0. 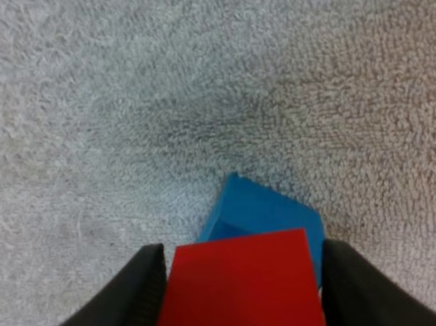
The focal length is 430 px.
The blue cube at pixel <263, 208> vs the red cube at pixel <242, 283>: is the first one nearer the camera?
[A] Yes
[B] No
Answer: B
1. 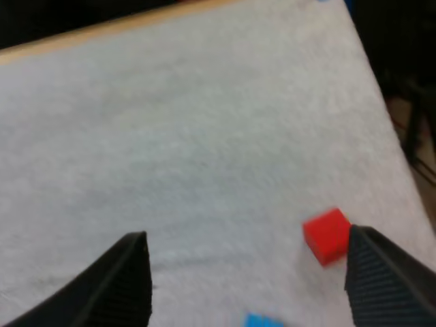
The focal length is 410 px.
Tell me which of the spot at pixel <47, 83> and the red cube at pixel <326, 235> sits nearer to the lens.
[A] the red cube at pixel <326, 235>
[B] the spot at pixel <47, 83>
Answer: A
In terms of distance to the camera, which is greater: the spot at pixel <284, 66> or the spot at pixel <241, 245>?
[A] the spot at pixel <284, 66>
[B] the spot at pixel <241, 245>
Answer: A
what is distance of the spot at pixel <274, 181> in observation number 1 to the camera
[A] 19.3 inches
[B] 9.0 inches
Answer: A
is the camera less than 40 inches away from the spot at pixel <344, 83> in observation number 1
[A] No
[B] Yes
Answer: B
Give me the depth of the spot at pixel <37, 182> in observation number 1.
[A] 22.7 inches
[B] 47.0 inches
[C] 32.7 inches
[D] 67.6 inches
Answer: A
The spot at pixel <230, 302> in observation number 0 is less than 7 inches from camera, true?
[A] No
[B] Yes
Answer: B
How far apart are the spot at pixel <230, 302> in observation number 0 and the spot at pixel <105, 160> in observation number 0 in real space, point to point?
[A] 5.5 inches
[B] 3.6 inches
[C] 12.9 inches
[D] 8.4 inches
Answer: B
